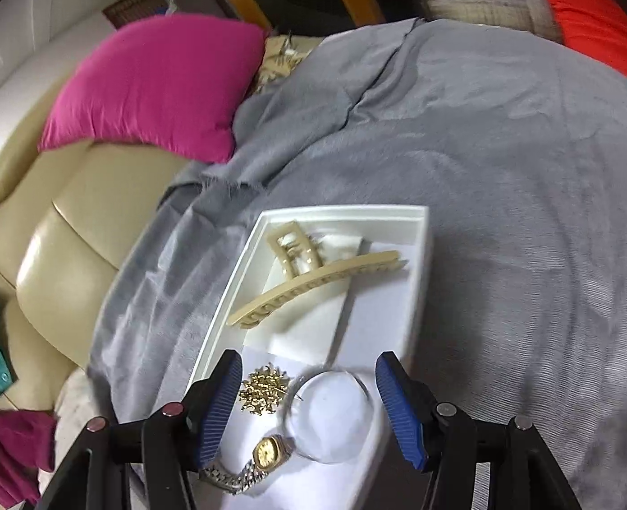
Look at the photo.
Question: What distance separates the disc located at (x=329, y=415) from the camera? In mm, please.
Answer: around 151 millimetres

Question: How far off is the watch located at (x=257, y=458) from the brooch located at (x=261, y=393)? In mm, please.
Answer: around 48 millimetres

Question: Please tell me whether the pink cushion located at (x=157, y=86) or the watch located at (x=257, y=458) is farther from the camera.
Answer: the pink cushion

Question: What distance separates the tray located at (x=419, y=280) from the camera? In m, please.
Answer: around 0.139 metres

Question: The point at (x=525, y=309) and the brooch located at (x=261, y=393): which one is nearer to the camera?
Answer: the point at (x=525, y=309)

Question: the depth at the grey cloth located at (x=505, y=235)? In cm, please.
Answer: around 16.8 centimetres

